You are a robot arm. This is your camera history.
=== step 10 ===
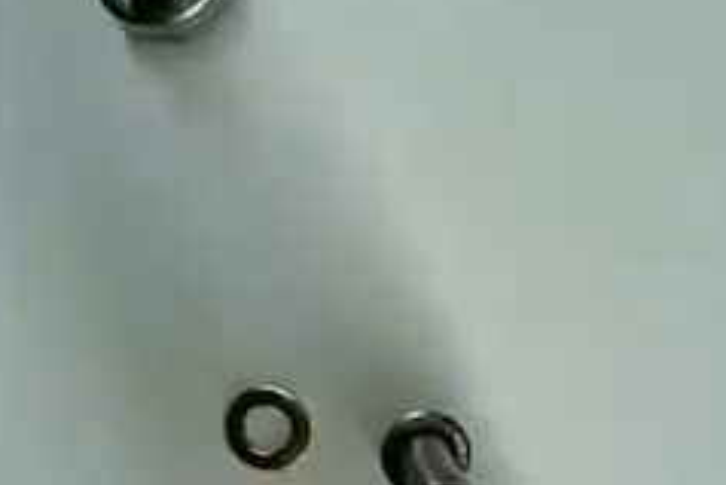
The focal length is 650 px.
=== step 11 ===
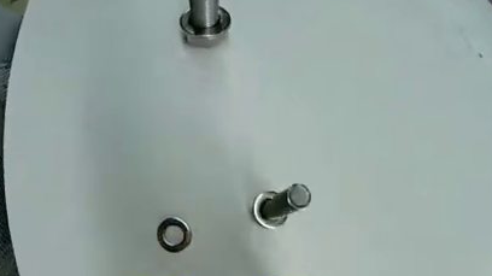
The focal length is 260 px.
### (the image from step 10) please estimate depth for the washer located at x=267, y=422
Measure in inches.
5.7 in

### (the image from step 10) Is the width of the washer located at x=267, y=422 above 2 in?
No

